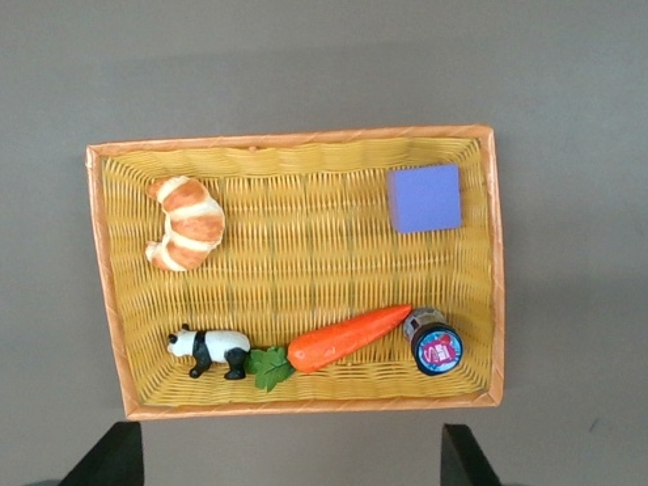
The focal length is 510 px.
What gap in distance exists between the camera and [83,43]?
54.0 centimetres

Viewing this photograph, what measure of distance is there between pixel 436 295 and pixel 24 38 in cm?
52.0

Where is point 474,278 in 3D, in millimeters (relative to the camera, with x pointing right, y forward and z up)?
(156, 526, -37)

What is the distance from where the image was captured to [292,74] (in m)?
0.543

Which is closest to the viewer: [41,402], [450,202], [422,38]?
[450,202]

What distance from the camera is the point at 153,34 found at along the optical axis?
0.539m

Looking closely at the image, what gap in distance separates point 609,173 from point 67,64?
595 mm

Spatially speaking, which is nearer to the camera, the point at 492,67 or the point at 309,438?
the point at 492,67

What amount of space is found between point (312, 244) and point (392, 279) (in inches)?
3.79

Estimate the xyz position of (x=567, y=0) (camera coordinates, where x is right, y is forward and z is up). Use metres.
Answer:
(0.253, 0.533, 0.252)

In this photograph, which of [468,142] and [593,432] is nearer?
[468,142]

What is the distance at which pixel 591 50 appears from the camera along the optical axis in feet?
1.767

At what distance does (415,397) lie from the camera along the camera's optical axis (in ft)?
1.708

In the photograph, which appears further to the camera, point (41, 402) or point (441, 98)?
point (41, 402)

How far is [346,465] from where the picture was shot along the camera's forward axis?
59.3cm

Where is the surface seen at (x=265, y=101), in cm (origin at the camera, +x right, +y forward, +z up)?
(-6.3, 54.6, 15.0)

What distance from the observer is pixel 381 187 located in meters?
0.550

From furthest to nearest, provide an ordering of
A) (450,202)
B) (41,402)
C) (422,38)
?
(41,402) → (422,38) → (450,202)

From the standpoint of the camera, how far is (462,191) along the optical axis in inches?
20.62

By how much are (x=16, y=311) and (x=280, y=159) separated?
353 millimetres

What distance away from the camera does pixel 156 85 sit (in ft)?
1.787

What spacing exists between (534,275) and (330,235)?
233 millimetres

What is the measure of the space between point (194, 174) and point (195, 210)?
0.174 ft
